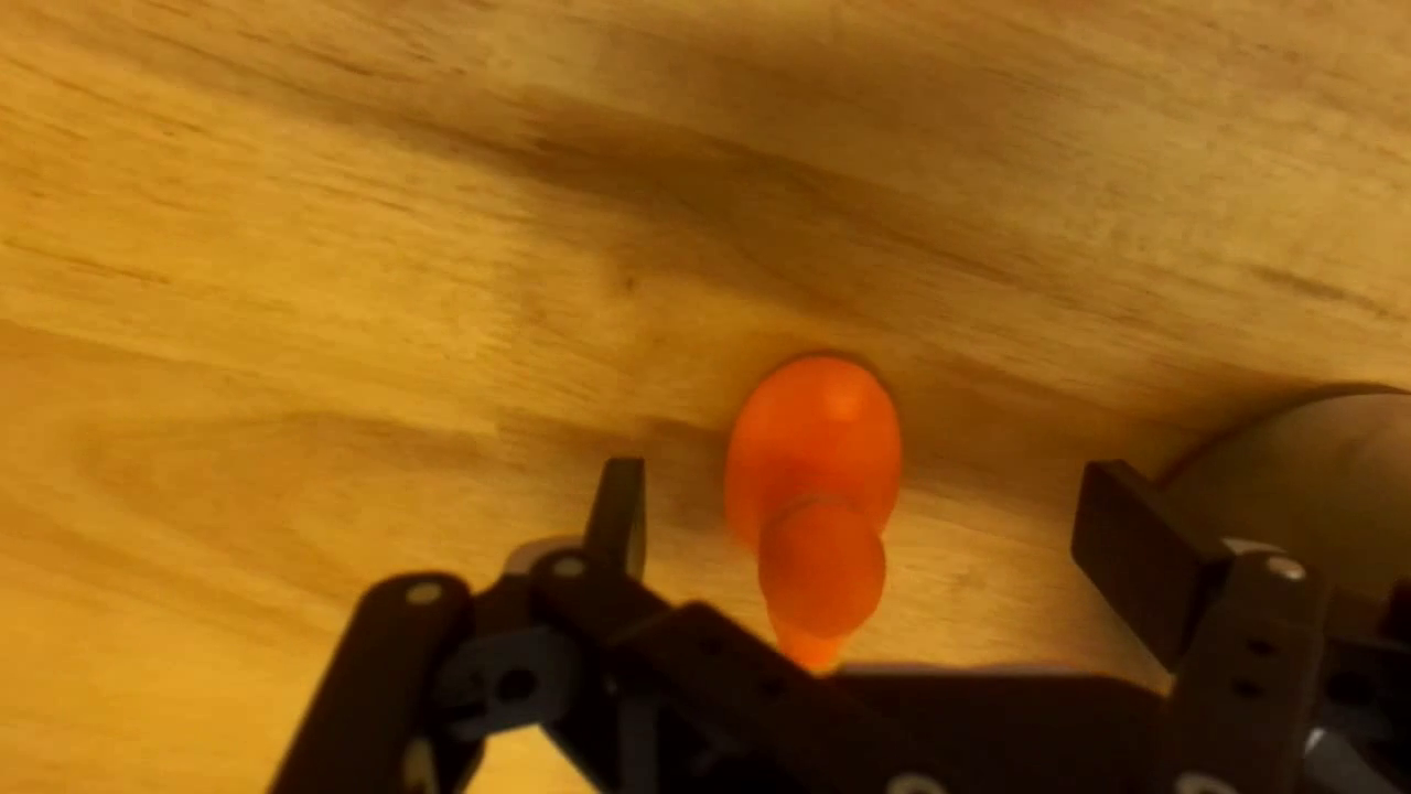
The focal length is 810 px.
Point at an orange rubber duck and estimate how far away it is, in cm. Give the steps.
Position in the image: (816, 439)
Edges: (726, 497), (885, 524)
Size in the image = √((885 - 726)² + (524 - 497)²) = 161 px
Real size ≈ 3.3 cm
Distance from the camera = focal length × real size / size in the image = 810 × 3.3 / 161 = 16.6 cm
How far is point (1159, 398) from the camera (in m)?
0.172
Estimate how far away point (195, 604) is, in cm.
20.0
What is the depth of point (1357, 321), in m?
0.164
